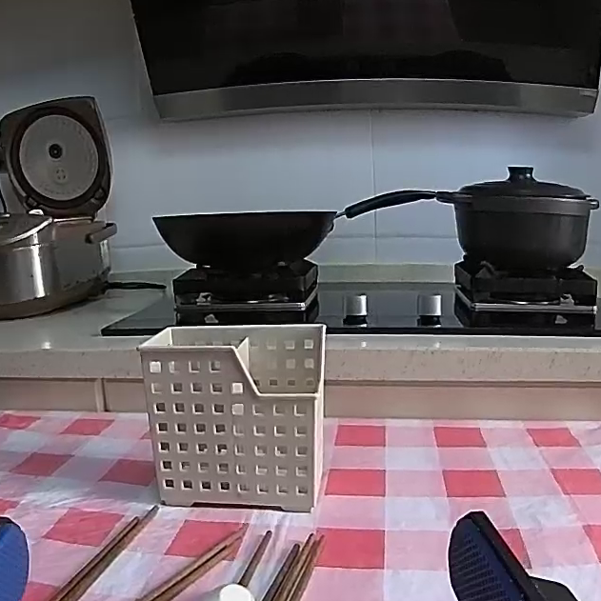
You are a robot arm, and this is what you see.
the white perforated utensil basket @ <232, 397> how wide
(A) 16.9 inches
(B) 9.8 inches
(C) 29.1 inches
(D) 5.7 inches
D
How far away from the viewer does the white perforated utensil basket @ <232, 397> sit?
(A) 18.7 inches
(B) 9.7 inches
A
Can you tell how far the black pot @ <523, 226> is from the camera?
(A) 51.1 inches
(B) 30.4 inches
B
